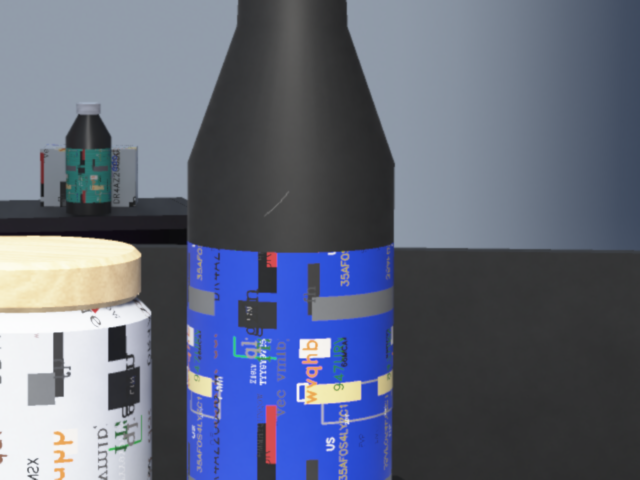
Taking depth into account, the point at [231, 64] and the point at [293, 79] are 0.8 inches apart.
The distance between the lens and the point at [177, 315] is 69.5 inches.
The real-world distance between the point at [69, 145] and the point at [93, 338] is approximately 82.4 inches.
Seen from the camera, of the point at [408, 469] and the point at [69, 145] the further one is the point at [69, 145].
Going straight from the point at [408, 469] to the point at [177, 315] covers 8.7 inches.
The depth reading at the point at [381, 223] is 24.9 inches.
